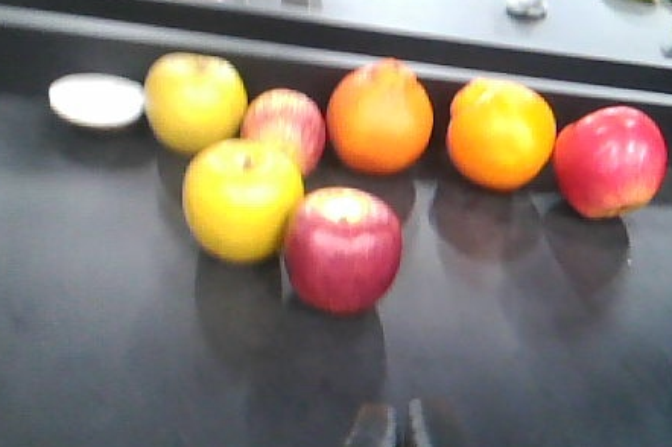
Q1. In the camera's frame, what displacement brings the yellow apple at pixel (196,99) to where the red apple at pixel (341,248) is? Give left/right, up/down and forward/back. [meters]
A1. Right by 0.13 m, down by 0.12 m, back by 0.13 m.

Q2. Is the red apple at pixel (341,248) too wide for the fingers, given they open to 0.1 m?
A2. No.

